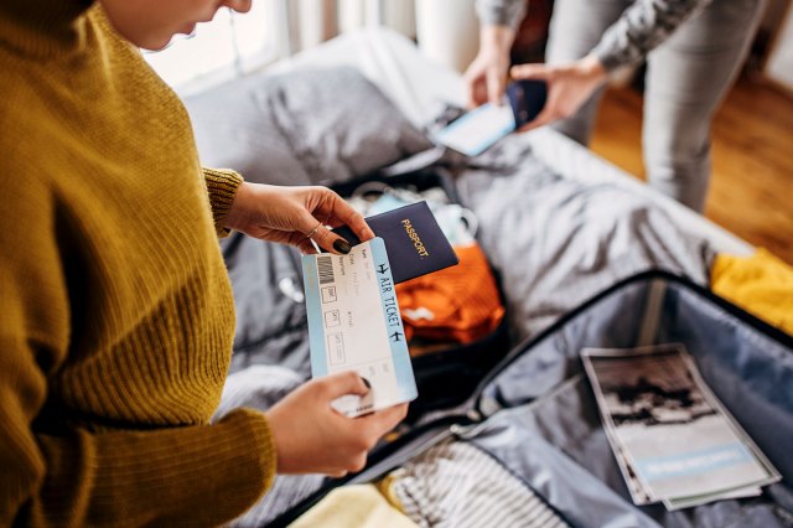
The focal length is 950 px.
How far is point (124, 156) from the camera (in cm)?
82.8
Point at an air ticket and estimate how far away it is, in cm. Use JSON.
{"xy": [358, 325], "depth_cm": 95.4}
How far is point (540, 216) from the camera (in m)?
1.643
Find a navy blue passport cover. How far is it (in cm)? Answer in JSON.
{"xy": [409, 241], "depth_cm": 100.5}
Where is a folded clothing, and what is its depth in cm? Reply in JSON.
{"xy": [452, 300], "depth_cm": 144.8}
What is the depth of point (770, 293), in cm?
147.4
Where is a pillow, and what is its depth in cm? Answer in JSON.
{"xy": [301, 127], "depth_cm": 176.4}
